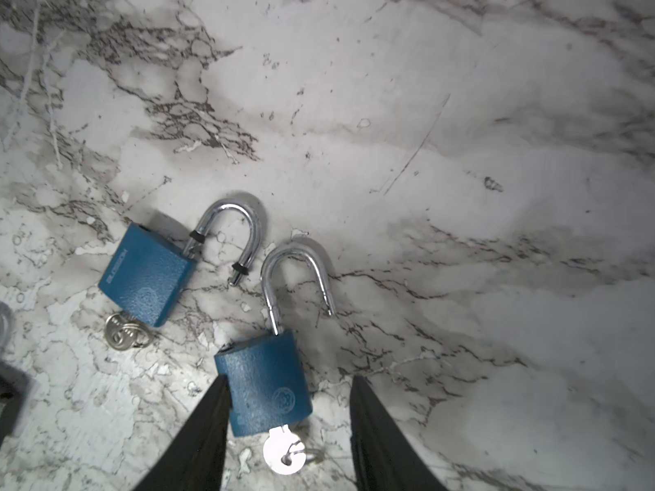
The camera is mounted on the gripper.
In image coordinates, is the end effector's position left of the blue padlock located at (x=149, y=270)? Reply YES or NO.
NO
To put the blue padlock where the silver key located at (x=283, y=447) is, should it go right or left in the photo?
right
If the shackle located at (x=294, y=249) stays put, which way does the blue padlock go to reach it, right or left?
right
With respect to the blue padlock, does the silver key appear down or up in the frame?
down
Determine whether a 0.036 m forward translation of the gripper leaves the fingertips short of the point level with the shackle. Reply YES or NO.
YES
